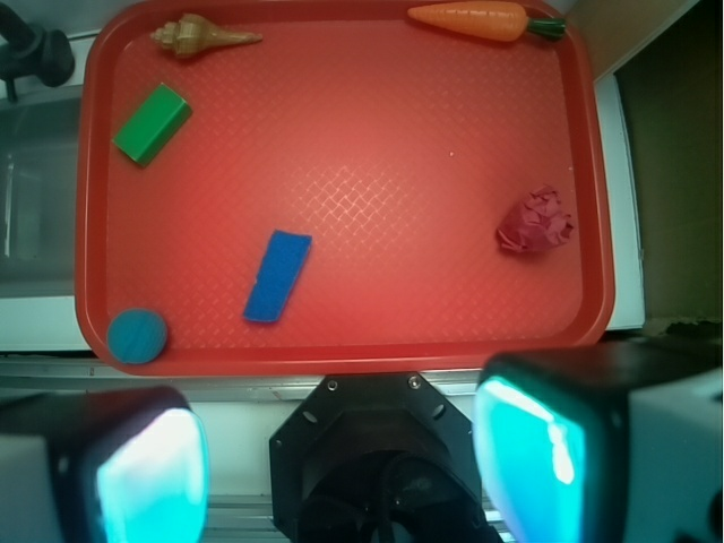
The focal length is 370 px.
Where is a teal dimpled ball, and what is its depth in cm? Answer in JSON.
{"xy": [139, 335], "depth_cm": 25.7}
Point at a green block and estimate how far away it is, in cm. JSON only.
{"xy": [151, 125], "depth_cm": 27.4}
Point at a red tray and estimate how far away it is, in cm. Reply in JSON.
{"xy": [339, 341], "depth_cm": 27.9}
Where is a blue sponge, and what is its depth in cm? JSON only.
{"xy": [279, 277], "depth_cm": 26.6}
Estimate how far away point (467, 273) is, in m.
0.284
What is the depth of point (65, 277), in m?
0.278
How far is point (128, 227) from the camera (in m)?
0.281
